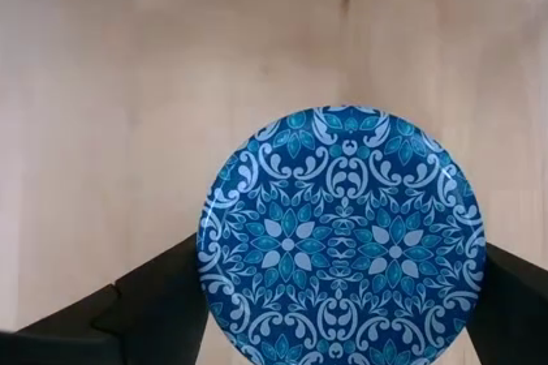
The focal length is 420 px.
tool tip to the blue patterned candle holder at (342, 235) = 23 mm
